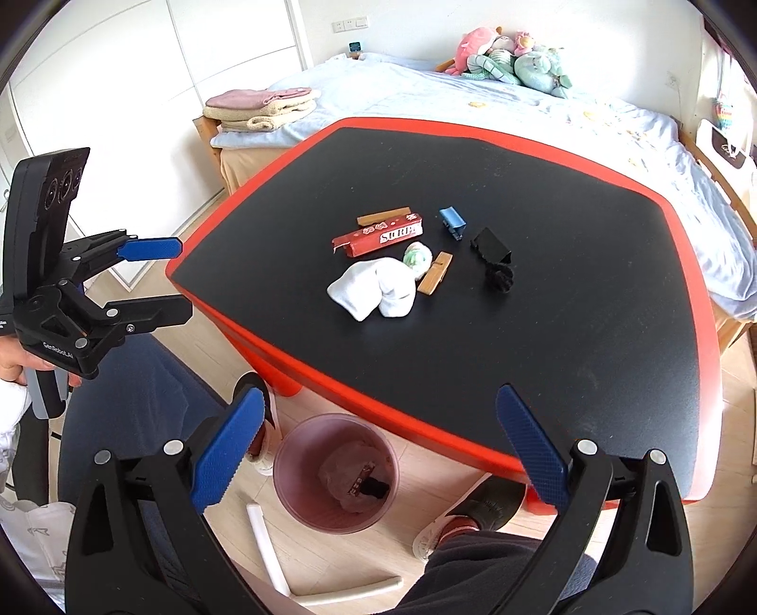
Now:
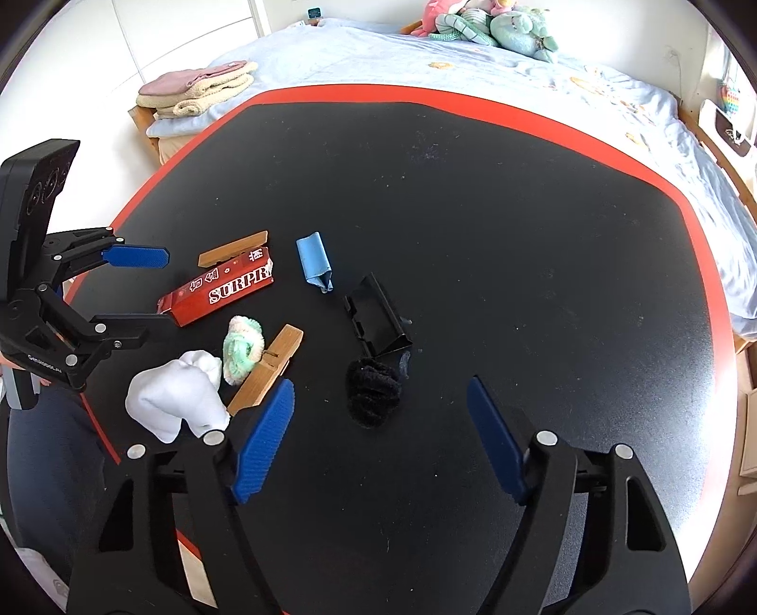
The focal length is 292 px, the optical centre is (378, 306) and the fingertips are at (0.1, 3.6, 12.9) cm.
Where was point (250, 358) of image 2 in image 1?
[425, 265]
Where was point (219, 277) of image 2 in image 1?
[387, 226]
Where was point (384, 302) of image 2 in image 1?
[498, 238]
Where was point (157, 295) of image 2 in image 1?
[328, 239]
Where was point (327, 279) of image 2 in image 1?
[459, 231]
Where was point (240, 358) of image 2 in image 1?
[420, 263]
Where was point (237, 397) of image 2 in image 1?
[422, 284]
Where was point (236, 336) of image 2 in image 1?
[416, 251]
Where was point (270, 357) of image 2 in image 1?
[437, 265]
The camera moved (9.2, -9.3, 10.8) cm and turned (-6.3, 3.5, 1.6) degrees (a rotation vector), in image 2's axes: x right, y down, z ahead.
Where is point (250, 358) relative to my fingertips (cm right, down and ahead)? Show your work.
Match in image 1: (425, 265)
Lens distortion: too large to triangulate
Depth by eye ~ 14.1 cm
Right of the camera ~ -6.7 cm
Down from the camera ~ 2.7 cm
From the fingertips = (right, down, depth) - fingertips = (-6.7, 2.7, 14.1) - (0.1, 3.6, 12.9) = (-6.8, -0.9, 1.2) cm
If I closed now, would that point be between the fingertips? no
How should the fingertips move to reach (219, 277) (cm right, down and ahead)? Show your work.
Match in image 1: (387, 226)
Lens distortion: too large to triangulate
Depth by eye ~ 16.8 cm
Right of the camera ~ -10.3 cm
Down from the camera ~ -1.9 cm
From the fingertips = (right, down, depth) - fingertips = (-10.3, -1.9, 16.8) - (0.1, 3.6, 12.9) = (-10.4, -5.5, 3.9) cm
If I closed now, would that point be between the fingertips? no
